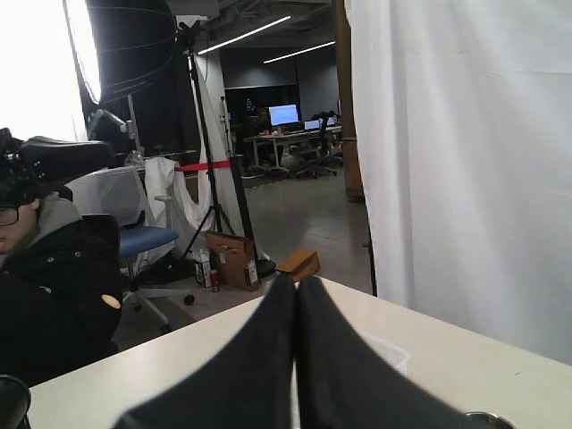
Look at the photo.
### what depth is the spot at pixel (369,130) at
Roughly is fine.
118 centimeters

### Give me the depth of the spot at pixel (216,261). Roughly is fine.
313 centimeters

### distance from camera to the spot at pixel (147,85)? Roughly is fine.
289 centimeters

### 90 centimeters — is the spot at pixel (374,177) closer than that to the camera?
no

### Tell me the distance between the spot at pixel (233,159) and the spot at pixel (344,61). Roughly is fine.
244 centimeters

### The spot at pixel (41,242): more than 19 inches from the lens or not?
yes

